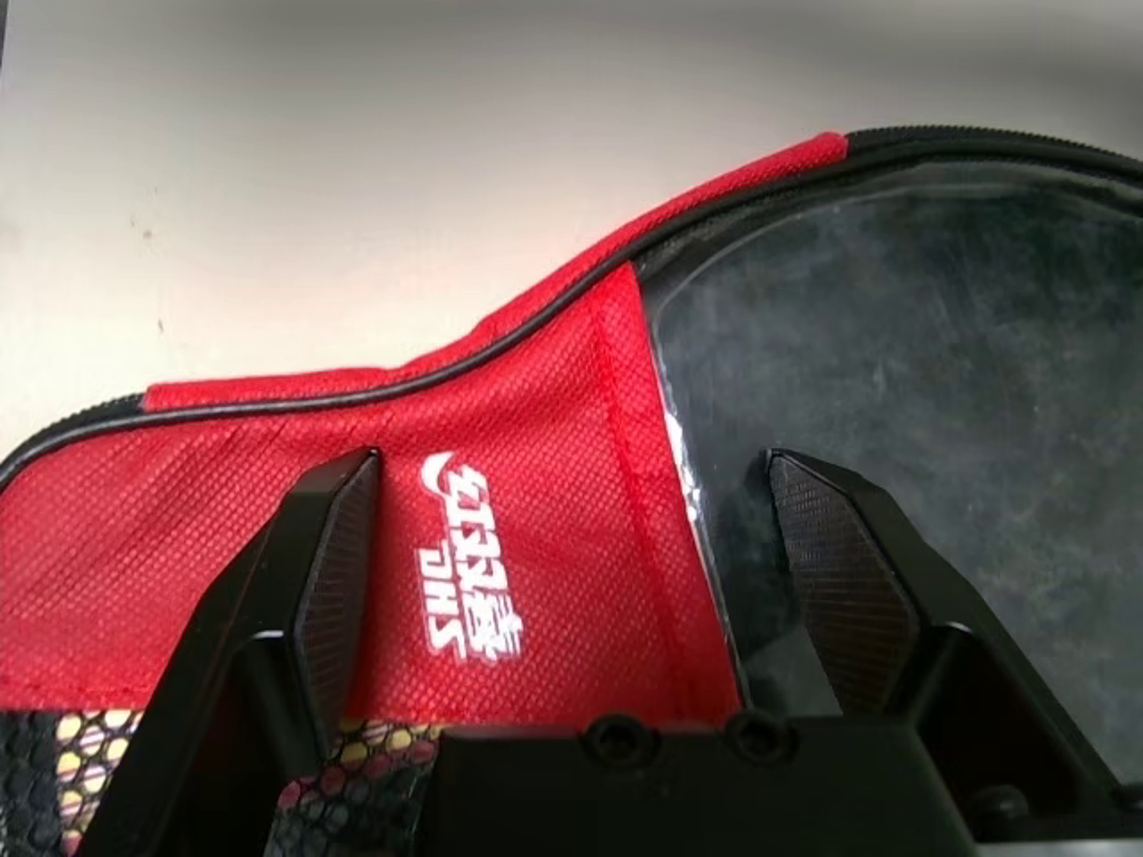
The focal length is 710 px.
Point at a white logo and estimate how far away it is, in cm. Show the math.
Location: (470, 615)
Edge pixels: (418, 564), (501, 553)
Apparent span = √((501 − 418)² + (564 − 553)²) = 84 px
True span ≈ 1.3 cm
Distance from the camera = focal length × true span / apparent span = 710 × 1.3 / 84 = 11.0 cm
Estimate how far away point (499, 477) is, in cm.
11.8
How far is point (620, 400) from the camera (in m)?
0.122
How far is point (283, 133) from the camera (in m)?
0.142
